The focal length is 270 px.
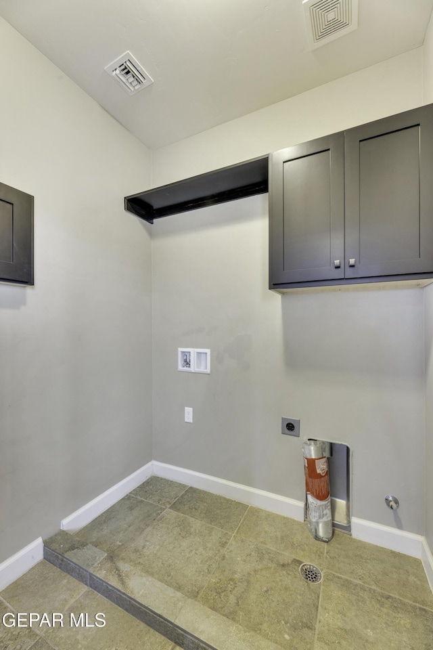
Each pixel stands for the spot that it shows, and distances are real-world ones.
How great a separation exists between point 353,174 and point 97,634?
2331mm

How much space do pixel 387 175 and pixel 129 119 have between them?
5.84 ft

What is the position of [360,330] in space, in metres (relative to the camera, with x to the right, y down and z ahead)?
(0.85, 0.03, 1.61)

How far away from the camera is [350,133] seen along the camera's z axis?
1.35 metres

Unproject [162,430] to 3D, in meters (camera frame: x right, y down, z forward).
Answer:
(-0.45, 0.88, 2.29)

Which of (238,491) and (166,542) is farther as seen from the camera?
(238,491)

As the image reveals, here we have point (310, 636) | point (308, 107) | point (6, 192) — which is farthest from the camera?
point (308, 107)

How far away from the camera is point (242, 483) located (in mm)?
1959

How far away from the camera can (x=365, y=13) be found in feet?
4.30

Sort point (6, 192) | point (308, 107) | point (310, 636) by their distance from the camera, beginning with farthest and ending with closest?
point (308, 107)
point (6, 192)
point (310, 636)

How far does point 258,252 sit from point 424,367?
1.19 meters

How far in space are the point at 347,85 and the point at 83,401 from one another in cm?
252

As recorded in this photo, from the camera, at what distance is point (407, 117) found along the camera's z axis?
124 centimetres

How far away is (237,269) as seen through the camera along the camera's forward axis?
6.48ft

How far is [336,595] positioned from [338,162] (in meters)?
2.06

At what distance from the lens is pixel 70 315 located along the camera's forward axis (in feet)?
5.54

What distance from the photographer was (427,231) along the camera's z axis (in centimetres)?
121

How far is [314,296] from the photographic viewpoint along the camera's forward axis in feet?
5.67

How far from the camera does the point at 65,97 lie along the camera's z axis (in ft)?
5.42

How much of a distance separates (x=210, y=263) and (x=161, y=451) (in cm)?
159

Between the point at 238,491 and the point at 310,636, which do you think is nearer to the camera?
the point at 310,636

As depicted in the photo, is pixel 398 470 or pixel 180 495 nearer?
pixel 398 470

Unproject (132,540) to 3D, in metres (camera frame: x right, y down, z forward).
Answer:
(-0.48, 1.25, 1.59)
